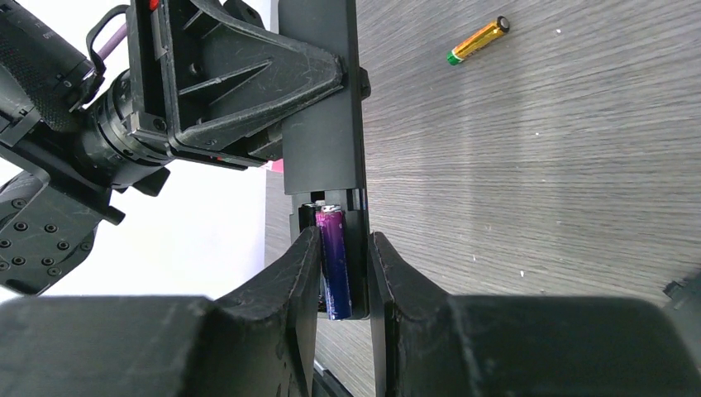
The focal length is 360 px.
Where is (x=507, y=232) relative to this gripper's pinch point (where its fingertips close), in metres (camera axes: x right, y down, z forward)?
(0.094, 0.003, 0.060)

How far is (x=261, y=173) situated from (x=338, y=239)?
22.52 inches

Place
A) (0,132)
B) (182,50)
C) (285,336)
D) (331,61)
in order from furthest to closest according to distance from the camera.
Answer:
(0,132), (182,50), (331,61), (285,336)

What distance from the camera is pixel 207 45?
17.5 centimetres

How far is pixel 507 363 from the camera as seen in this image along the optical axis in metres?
0.031

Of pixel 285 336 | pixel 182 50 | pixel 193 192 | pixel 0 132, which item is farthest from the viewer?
pixel 193 192

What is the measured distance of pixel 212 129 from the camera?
0.518 feet

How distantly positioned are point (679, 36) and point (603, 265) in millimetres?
99

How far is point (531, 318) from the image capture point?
0.109 ft

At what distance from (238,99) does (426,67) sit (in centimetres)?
16.3

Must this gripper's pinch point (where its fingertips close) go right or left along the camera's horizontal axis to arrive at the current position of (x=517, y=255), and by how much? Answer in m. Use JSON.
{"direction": "right", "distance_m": 0.097}

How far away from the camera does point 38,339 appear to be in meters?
0.032

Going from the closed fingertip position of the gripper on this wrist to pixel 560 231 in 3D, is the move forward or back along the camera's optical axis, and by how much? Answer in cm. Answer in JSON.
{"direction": "forward", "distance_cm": 3.3}

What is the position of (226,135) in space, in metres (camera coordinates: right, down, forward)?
(-0.058, -0.030, 0.165)

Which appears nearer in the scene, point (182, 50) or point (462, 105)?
point (182, 50)

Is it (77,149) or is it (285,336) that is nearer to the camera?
(285,336)

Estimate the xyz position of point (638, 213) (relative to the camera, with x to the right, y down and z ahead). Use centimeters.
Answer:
(12.3, 0.6, 15.2)

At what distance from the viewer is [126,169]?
23.1 centimetres

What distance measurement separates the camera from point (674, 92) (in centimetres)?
14.2

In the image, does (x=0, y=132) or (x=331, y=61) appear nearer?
(x=331, y=61)

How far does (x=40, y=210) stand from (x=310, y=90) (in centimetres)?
18.8

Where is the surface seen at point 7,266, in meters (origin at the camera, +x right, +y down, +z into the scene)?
(-0.209, 0.041, 0.214)

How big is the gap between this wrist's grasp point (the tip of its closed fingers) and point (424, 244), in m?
0.137

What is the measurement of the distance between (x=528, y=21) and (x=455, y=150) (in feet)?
0.281

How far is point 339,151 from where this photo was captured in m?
0.144

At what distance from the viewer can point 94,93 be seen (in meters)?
0.218

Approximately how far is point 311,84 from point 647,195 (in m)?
0.148
